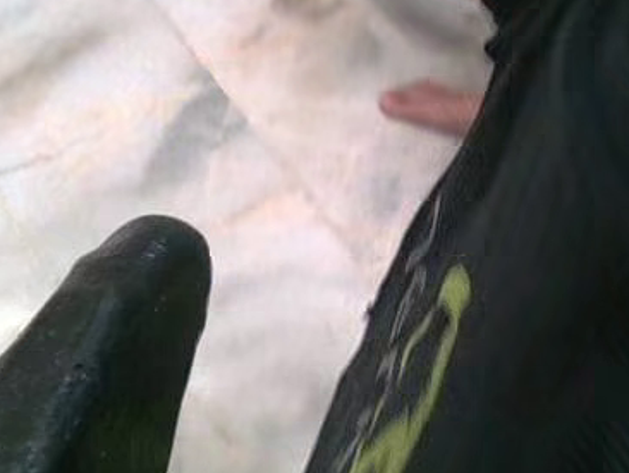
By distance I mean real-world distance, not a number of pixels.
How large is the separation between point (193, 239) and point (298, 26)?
94.4 centimetres

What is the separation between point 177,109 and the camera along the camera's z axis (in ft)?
2.904

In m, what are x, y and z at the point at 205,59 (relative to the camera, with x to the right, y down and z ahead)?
(-0.146, -0.235, 0.931)

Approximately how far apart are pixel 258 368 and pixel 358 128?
1.185 ft

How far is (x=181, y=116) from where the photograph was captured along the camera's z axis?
2.893 feet

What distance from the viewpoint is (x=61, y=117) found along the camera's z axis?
845 millimetres

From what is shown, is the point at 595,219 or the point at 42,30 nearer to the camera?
the point at 595,219

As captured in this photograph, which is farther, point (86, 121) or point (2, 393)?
point (86, 121)

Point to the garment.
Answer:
[583, 300]

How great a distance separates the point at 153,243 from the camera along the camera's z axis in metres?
0.088

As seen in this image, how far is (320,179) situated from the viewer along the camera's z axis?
35.15 inches

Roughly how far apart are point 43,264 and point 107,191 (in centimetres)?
11.0

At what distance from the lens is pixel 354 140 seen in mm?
932

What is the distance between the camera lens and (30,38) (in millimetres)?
887

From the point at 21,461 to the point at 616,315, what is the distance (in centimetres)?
5.3

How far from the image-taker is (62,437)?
60 mm

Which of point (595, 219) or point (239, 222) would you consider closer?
point (595, 219)

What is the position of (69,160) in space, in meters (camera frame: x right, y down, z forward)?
(-0.284, -0.087, 0.822)
